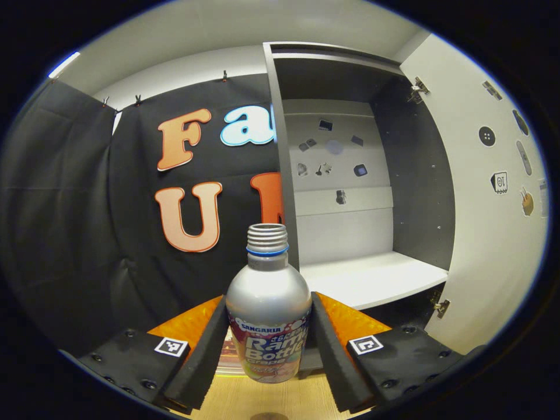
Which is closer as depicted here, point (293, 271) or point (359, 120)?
point (293, 271)

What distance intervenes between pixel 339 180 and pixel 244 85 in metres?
0.76

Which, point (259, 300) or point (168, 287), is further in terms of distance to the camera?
point (168, 287)

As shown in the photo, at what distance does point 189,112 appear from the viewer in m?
0.73

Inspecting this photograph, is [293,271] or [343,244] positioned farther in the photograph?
[343,244]

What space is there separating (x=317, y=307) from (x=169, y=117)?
3.427 feet

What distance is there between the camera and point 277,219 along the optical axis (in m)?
0.70

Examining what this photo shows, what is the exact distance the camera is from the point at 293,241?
24.4 cm

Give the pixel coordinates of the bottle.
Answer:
[269,309]

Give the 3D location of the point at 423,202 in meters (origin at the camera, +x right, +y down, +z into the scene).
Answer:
(0.384, -0.025, 0.390)

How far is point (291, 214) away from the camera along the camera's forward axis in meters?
0.24

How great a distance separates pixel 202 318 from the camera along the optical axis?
9.5cm

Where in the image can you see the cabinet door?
[479, 205]

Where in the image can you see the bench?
(245, 403)

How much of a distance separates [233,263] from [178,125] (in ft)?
2.56

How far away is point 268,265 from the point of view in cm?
11.1

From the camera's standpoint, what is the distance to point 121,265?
0.61 meters

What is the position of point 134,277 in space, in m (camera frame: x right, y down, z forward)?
(-0.715, 0.382, 0.658)

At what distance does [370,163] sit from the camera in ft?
1.80

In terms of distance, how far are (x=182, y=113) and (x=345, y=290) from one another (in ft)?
3.41
